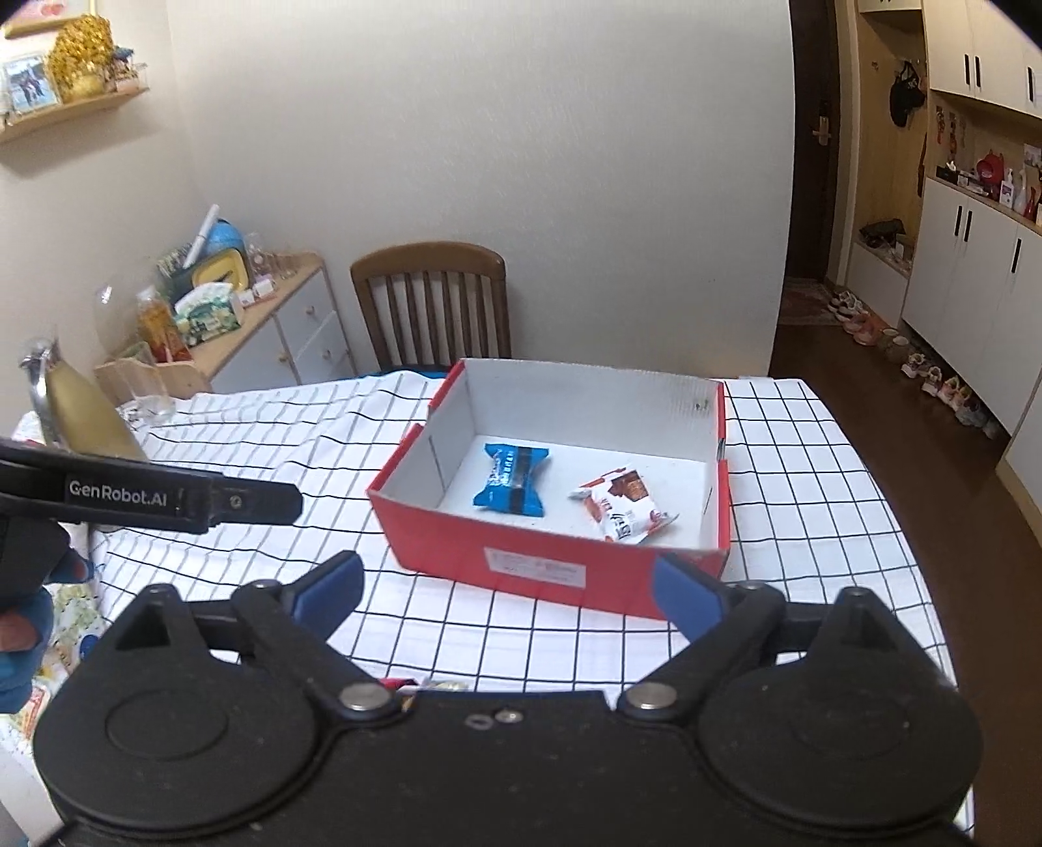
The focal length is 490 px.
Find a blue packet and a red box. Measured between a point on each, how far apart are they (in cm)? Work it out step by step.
Blue packet: pixel (508, 492), depth ≈ 47.1 cm
Red box: pixel (598, 419), depth ≈ 51.3 cm
Gap in the image plane ≈ 12.1 cm
Depth gap = 51.3 - 47.1 = 4.2 cm
Total distance = sqrt(gap in the image plane^2 + depth gap^2) = sqrt(12.1^2 + 4.2^2) = 12.8 cm
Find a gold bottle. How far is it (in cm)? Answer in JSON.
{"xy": [96, 427], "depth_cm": 47.3}
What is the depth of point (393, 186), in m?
1.075
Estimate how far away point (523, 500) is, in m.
0.471
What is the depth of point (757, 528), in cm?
42.8
